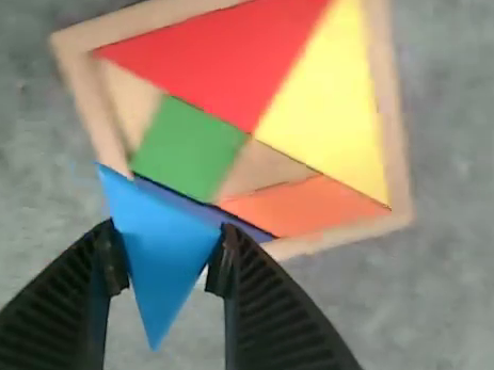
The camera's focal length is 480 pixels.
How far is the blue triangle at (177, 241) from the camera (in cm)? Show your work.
Physical span: about 2.4 cm
Opposite edges: (127, 257), (220, 229)
Apparent span = sqrt((220 - 127)^2 + (257 - 229)^2) = 97 px
Depth = focal length * physical span / apparent span = 480 * 2.4 / 97 = 11.9 cm
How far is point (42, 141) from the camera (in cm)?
20.5
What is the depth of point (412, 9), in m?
0.197
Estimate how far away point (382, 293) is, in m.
0.252
